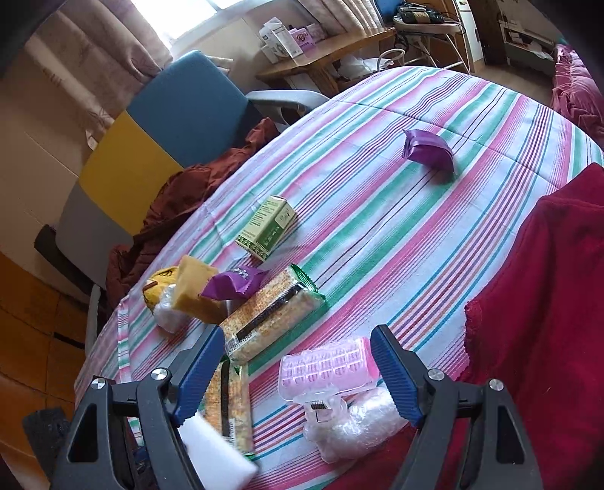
> To get to the green box at pixel (x=266, y=228), must the purple packet move right or left in the picture? Answer in JSON.
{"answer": "left"}
> In the robot's view, is the green box at pixel (x=266, y=228) wider than 6.4 centimeters? Answer in JSON.
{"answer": false}
> The purple packet: which way does the pink hair roller have to move to get there, right or left? Answer in JSON.
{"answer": "right"}
> If the robot picked up the pink hair roller and carried it to the green box at pixel (x=266, y=228), would that object end up farther from the camera or closer to it than where it started? Answer in JSON.
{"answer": "farther"}
> To get the pink hair roller to the purple packet, which way does it have to go in the frame: down or up? Answer in JSON.
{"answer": "up"}
> Using the pink hair roller as the origin, is the green box at pixel (x=266, y=228) up or down along the image's vertical axis? Answer in JSON.
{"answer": "up"}
